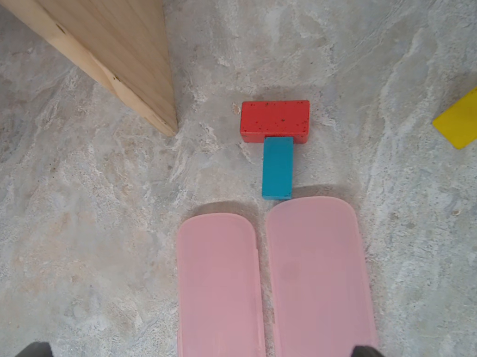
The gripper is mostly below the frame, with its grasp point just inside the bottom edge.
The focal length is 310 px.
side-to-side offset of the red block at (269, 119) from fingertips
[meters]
right: 0.059 meters

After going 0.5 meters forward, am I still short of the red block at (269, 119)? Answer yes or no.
no

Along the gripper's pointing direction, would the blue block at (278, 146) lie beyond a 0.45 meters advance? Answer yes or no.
no

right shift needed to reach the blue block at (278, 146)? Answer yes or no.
yes

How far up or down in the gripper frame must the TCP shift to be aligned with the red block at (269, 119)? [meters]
up: 0.008 meters

